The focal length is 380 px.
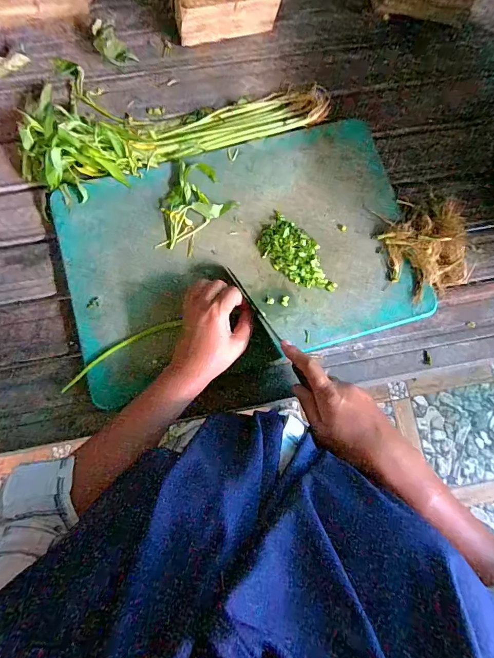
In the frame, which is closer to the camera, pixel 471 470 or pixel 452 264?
pixel 452 264

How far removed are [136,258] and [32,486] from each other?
27.9 centimetres

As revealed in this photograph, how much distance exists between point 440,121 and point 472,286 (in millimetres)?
239

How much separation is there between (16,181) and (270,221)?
1.159 ft

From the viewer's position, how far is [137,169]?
51.2 centimetres

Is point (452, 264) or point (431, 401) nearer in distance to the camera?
point (452, 264)

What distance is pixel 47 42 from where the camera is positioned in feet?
1.935

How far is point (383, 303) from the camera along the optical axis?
1.604 feet

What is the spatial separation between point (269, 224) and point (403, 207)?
188mm

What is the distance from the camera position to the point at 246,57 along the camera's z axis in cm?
57.2

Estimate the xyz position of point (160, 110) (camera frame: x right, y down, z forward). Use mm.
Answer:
(-124, -315, 548)

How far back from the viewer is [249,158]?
0.521 m

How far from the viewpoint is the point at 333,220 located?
0.509 meters

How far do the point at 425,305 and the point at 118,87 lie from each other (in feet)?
1.733

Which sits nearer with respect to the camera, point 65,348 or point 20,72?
point 65,348

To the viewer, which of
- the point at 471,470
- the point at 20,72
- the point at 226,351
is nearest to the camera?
the point at 226,351

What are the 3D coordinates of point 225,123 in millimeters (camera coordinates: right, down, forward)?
(-30, -289, 536)

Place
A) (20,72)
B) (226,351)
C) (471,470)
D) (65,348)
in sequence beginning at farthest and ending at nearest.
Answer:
1. (471,470)
2. (20,72)
3. (65,348)
4. (226,351)

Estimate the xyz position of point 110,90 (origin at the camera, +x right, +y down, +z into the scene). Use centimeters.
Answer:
(-19.8, -34.6, 55.1)

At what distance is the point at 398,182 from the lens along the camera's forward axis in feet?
1.769

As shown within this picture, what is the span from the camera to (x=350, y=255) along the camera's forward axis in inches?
19.69

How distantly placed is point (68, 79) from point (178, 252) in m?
0.316

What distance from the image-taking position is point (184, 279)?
48.8 cm
